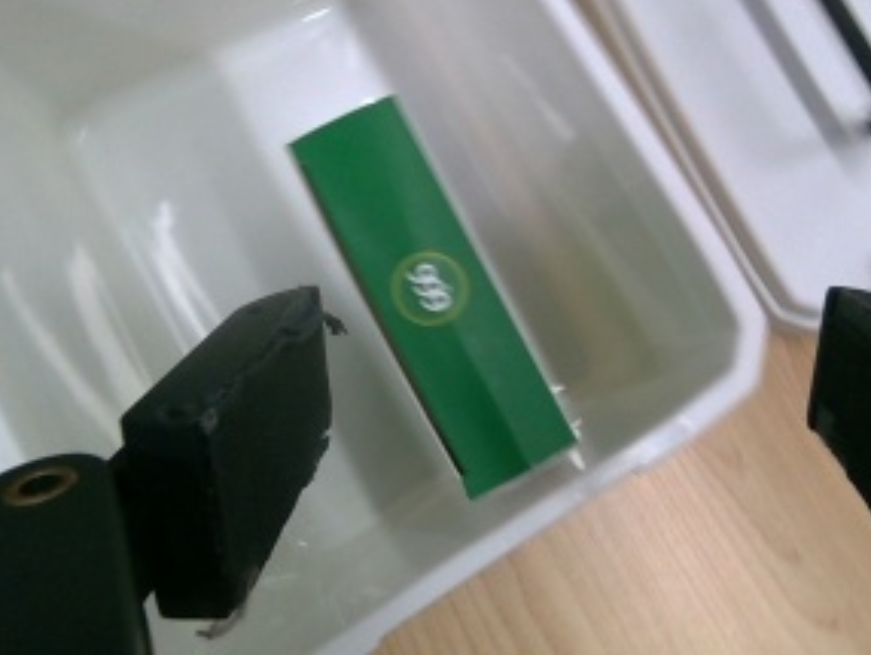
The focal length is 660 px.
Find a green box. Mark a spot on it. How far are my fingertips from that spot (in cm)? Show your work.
Where the fingertips would meet: pixel (568, 327), depth ≈ 11.2 cm
Green box: pixel (430, 293), depth ≈ 14.7 cm
Forward = object depth - fingertip depth = 14.7 - 11.2 = 3.5 cm
Right of the fingertips ≈ -2.8 cm
Down from the fingertips ≈ -0.5 cm
Total distance = √(forward² + right² + down²) = √(3.5² + (-2.8)² + (-0.5)²) = 4.5 cm
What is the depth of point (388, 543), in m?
0.231
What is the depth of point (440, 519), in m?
0.217
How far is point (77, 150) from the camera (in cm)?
28.2
